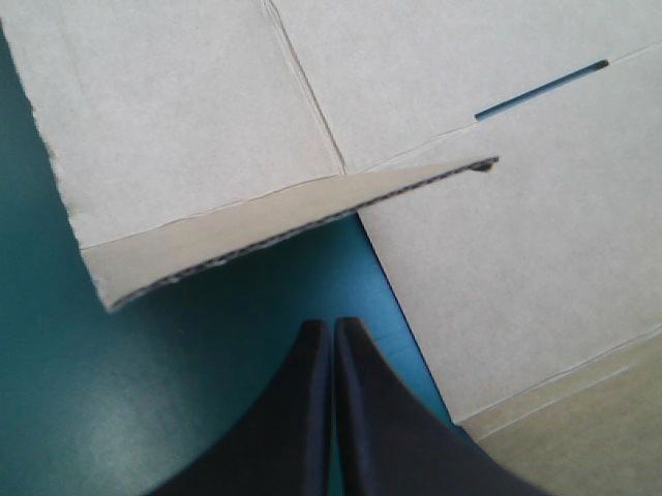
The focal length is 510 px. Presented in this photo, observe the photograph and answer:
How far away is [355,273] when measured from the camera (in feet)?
0.65

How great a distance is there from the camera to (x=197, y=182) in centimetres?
20.6

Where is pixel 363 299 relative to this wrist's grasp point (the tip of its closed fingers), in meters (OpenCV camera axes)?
(0.013, -0.002, 0.077)

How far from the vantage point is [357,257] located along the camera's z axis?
20.0 centimetres

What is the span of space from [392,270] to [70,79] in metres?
0.15

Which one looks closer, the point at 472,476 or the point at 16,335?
the point at 472,476

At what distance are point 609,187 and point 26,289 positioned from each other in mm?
231

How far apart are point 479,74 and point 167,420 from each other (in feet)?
0.60

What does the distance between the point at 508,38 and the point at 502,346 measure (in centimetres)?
12.6

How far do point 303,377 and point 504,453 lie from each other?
131 millimetres

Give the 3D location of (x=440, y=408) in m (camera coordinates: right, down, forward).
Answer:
(0.042, 0.069, 0.190)

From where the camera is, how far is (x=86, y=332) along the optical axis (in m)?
0.20

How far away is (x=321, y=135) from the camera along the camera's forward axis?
209 millimetres

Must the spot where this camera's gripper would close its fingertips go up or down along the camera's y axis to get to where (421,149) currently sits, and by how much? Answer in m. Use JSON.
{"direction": "up", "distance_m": 0.061}

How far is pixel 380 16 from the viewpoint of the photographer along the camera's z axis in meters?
0.22

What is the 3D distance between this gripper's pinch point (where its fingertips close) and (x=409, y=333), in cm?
8.1

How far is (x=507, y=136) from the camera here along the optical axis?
208mm

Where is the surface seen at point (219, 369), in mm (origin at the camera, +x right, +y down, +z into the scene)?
(-40, 55, 193)

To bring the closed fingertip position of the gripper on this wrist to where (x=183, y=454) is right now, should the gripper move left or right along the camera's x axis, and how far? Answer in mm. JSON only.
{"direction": "left", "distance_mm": 54}

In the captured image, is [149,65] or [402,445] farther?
[149,65]

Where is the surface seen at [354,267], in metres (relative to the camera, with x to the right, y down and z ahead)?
(0.011, 0.017, 0.199)

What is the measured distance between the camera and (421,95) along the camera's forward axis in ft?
0.69

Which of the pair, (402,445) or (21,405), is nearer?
(402,445)

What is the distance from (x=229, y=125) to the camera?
211 millimetres

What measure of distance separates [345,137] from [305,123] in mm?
18
